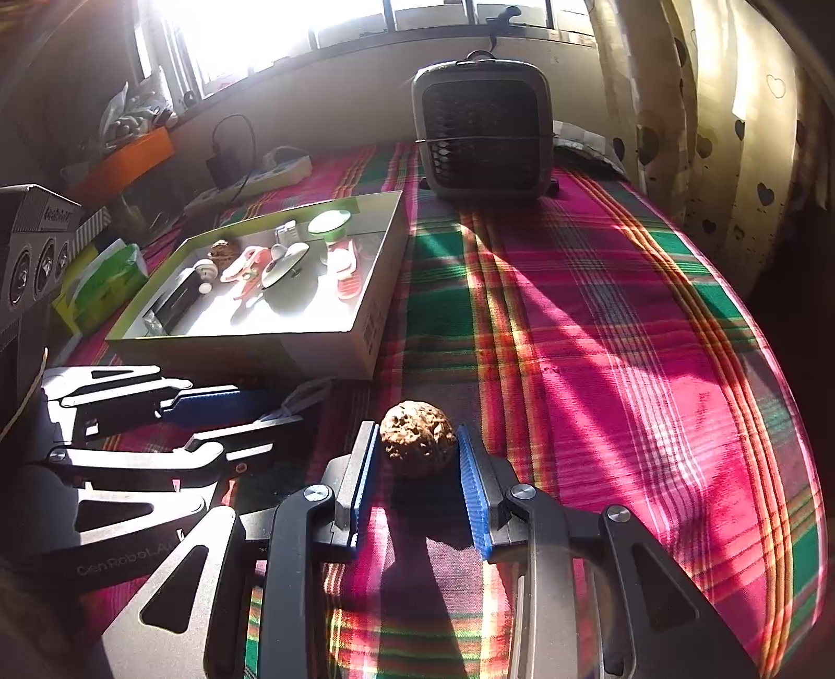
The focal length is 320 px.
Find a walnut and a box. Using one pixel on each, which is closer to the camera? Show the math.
Walnut: at (416, 432), depth ≈ 11.1 cm
Box: at (207, 347), depth ≈ 15.3 cm
Compare the depths: 11.1 < 15.3
Answer: walnut
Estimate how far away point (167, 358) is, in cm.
17.1
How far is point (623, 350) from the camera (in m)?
0.144
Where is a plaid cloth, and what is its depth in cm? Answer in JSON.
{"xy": [569, 326], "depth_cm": 16.0}
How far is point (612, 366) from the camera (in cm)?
14.0
